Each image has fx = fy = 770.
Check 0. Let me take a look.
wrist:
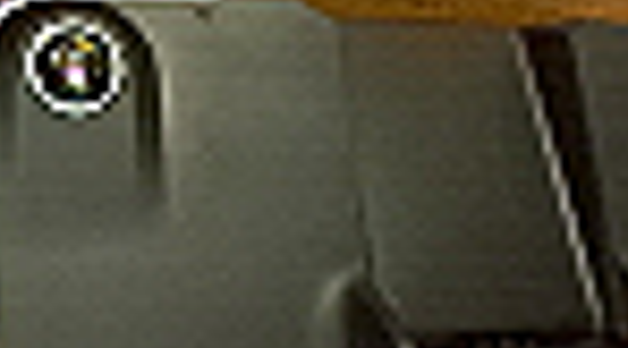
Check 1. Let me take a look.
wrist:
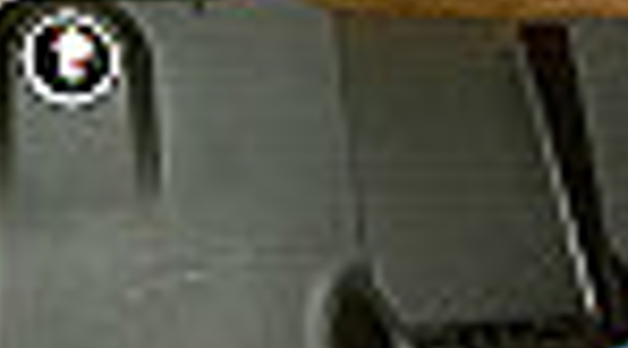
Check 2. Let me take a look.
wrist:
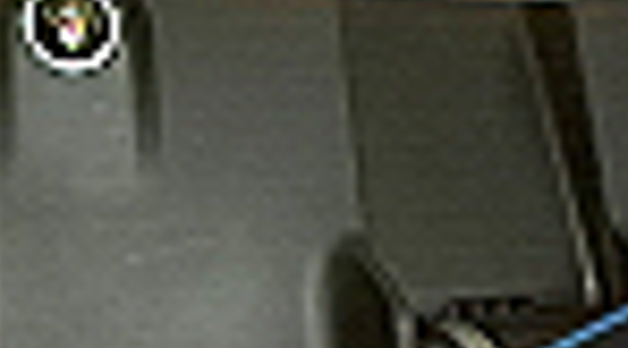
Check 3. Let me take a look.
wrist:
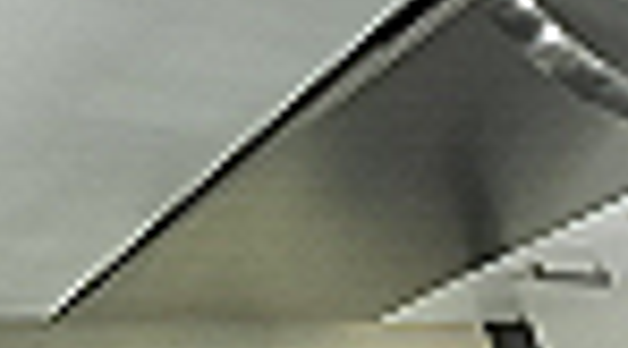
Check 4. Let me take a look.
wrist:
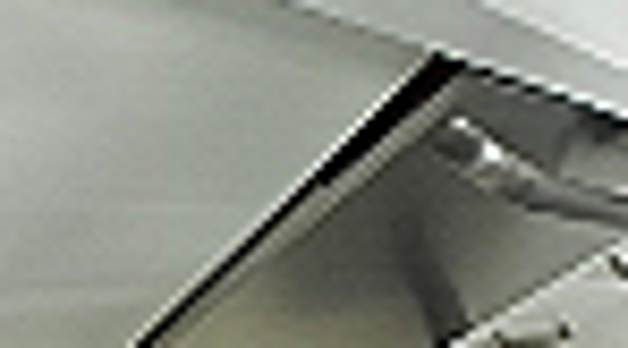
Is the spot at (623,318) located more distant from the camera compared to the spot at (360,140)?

yes

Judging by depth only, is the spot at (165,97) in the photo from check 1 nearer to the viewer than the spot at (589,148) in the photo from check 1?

yes

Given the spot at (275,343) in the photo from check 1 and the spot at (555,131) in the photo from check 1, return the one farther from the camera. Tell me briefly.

The spot at (555,131) in the photo from check 1.

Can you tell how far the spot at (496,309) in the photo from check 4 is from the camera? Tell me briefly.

43.8 in.

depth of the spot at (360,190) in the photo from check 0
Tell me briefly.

Roughly 20.6 in.

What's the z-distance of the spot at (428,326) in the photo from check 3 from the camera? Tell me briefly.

The camera is 64.6 in from the spot at (428,326) in the photo from check 3.

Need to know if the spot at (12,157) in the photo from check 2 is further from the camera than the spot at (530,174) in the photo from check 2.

no

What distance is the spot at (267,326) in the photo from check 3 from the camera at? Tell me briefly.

Close to 52.8 in.

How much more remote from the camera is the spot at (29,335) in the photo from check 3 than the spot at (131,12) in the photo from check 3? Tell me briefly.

Around 21.1 in deeper.

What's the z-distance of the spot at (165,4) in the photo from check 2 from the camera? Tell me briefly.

Its depth is about 18.5 in.

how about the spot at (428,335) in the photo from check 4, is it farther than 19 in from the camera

yes

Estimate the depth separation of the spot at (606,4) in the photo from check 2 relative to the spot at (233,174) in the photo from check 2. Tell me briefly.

I'd say 5.4 in.

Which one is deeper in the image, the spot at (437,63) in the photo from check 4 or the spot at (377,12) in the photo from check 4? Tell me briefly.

The spot at (437,63) in the photo from check 4 is deeper.

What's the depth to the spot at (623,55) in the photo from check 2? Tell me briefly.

The camera is 23.2 in from the spot at (623,55) in the photo from check 2.

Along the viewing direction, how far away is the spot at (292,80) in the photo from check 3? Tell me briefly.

I'd estimate 24.6 in.

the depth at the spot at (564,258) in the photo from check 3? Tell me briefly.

About 52.6 in.

